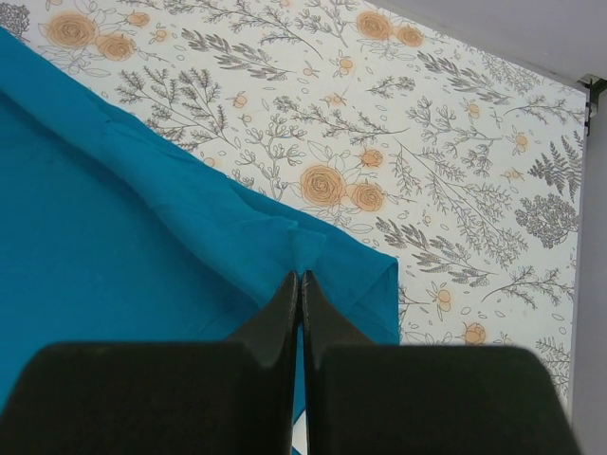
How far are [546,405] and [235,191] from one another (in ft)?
0.882

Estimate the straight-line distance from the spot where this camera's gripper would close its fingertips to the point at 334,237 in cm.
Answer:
15.1

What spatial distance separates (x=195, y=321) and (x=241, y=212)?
0.084 metres

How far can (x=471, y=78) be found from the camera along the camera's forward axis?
1.289ft

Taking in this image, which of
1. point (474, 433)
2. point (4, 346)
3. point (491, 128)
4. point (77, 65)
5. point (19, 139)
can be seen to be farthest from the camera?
point (491, 128)

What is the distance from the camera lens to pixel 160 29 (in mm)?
343

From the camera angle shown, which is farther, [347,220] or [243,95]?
[243,95]

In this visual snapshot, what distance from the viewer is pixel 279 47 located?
0.360m

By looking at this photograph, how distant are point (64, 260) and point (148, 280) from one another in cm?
5.9

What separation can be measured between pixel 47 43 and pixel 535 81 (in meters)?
0.487

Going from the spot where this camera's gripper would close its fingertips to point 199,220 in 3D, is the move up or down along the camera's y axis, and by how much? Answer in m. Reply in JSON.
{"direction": "up", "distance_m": 0.027}

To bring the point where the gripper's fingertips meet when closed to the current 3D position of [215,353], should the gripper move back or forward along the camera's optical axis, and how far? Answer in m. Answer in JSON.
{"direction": "back", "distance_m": 0.116}

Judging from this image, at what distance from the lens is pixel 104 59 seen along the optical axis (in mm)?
323

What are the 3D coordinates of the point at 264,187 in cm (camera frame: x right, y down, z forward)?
(-3.3, -3.7, 30.9)

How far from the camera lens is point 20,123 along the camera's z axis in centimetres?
28.5

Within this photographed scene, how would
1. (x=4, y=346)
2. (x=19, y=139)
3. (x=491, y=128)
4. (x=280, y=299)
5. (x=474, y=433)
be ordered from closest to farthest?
(x=474, y=433) < (x=280, y=299) < (x=4, y=346) < (x=19, y=139) < (x=491, y=128)

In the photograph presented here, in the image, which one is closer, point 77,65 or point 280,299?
point 280,299

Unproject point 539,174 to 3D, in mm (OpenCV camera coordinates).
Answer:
(234, -56, 366)

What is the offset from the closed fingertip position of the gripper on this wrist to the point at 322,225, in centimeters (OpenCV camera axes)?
(1.7, -2.4, 15.1)

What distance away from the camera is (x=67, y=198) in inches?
10.83

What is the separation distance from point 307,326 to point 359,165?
0.261 meters

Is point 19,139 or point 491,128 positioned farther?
point 491,128

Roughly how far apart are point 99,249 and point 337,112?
232 mm

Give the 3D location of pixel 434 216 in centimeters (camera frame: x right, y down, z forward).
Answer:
(11.6, -1.3, 32.9)

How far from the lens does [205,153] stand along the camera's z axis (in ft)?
1.018

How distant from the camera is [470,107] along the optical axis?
1.244 ft

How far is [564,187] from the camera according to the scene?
1.204 feet
